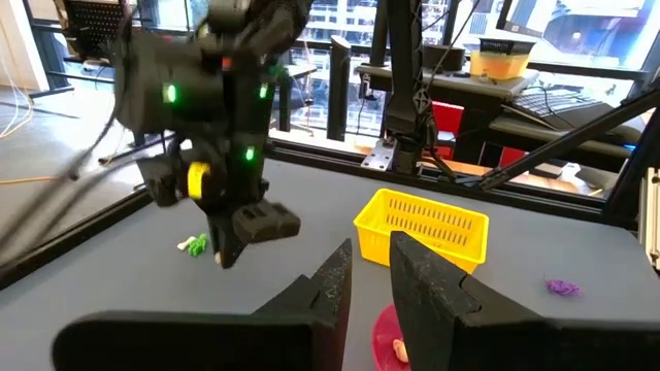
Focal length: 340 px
real distance the point at (102, 91) to the point at (377, 49) (cm): 380.9
real distance the point at (547, 236) to the point at (117, 244) (cm): 61.4
real distance the point at (212, 177) to the point at (380, 42) (cm): 90.5
the point at (117, 244) vs the point at (377, 49) closest: point at (117, 244)
deeper of the point at (547, 236) and the point at (102, 91): point at (102, 91)
